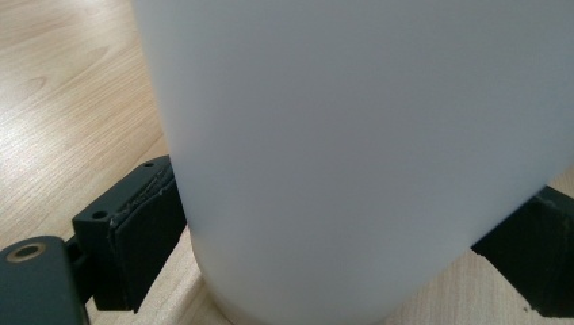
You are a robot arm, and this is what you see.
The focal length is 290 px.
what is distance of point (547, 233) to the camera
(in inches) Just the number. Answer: 2.5
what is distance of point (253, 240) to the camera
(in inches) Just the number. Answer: 2.6
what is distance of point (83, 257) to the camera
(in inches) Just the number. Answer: 2.5
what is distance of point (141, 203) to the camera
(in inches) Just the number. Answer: 2.7
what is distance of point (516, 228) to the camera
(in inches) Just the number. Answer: 2.7
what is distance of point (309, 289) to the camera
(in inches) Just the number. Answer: 2.8
